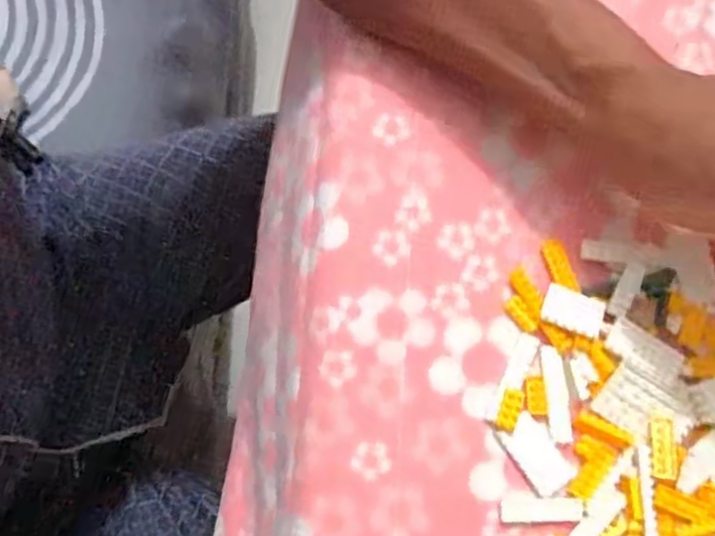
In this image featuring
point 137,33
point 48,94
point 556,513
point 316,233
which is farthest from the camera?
point 137,33

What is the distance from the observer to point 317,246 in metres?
0.29

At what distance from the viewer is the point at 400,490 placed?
266mm

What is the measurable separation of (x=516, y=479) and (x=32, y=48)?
54.9 cm

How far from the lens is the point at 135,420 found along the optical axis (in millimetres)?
458

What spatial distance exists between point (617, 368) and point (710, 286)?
0.179 ft

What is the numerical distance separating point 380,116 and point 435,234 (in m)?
0.06

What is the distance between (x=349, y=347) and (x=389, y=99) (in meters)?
0.11

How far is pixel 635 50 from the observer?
0.23 meters

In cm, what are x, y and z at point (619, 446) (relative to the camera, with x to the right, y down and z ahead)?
(10.6, 7.2, 26.6)

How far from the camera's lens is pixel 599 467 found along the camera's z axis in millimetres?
265

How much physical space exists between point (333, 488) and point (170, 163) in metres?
0.31

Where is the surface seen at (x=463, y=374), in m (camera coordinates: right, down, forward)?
(0.045, 0.045, 0.276)

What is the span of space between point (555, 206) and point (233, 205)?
0.866ft

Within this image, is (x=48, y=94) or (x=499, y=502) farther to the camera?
(x=48, y=94)

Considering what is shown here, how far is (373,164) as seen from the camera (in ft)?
0.97

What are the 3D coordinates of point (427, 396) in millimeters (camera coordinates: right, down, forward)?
(29, 54, 273)

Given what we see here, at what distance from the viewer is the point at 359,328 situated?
27.9 cm

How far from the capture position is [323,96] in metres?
0.32

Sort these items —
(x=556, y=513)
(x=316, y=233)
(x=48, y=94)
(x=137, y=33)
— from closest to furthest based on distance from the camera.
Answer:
(x=556, y=513) < (x=316, y=233) < (x=48, y=94) < (x=137, y=33)

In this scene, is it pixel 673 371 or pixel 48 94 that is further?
pixel 48 94

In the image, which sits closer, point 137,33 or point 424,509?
point 424,509

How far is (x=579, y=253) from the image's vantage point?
283 mm
